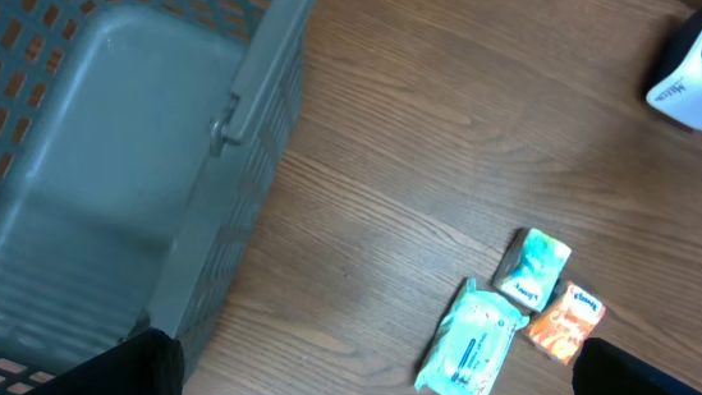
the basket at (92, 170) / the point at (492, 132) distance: 42.2 centimeters
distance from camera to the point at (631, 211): 45.4 centimeters
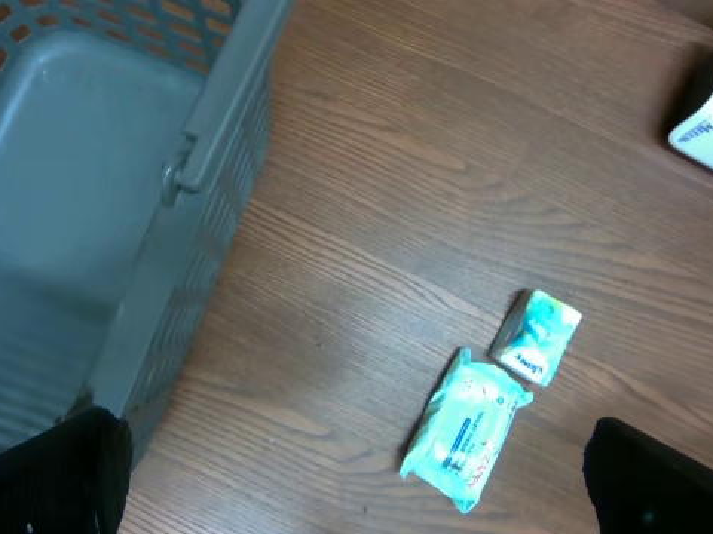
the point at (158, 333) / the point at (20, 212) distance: 31.1 centimeters
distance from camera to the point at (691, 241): 48.0 centimeters
